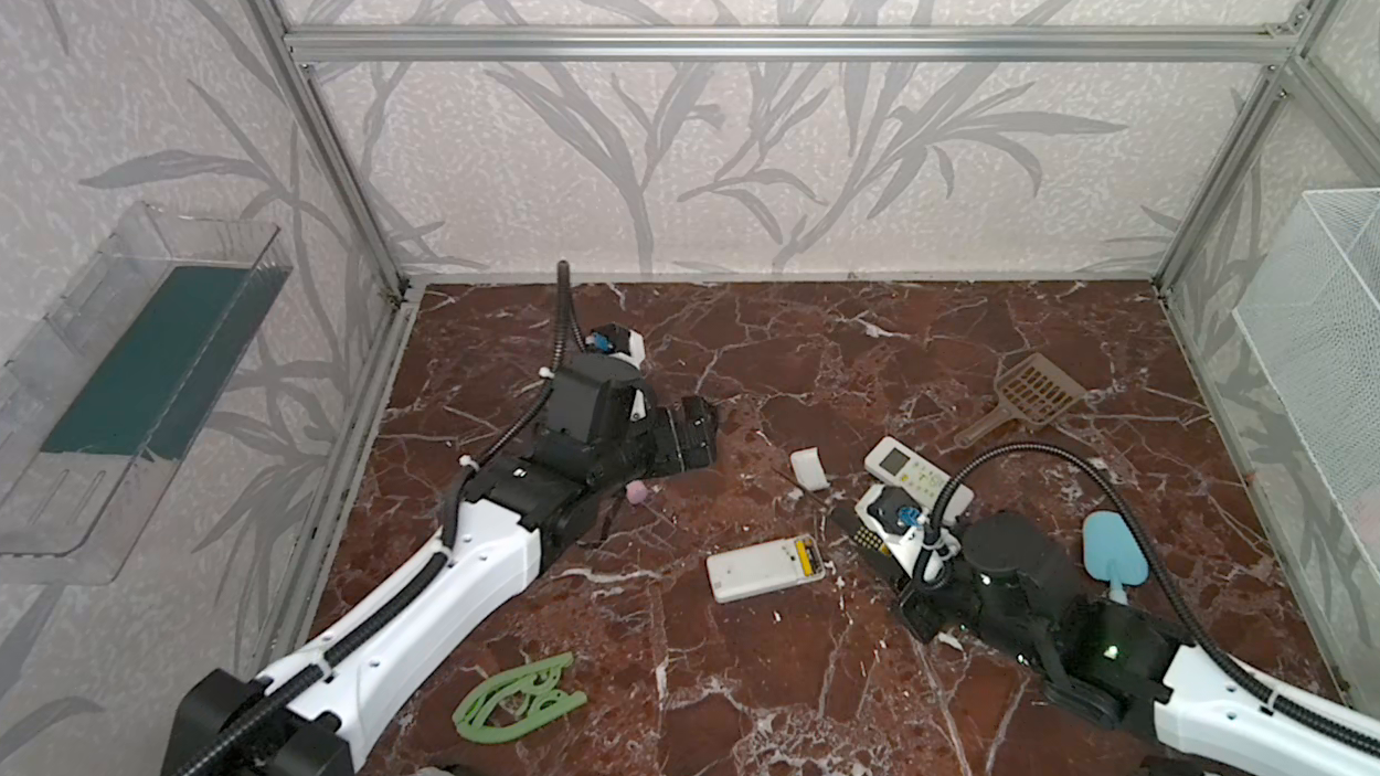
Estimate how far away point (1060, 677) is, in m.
0.583
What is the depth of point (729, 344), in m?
1.171
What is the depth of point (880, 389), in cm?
112.5
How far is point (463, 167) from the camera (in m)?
1.133
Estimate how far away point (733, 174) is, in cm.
115.0
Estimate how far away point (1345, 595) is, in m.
0.931
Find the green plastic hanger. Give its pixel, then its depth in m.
(518, 701), 0.853 m
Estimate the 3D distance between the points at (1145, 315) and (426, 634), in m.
1.106
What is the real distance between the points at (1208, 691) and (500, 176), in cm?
101.0
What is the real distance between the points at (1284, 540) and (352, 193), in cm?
130.7
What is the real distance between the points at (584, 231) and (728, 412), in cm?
36.5
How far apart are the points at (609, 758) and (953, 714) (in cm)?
35.5
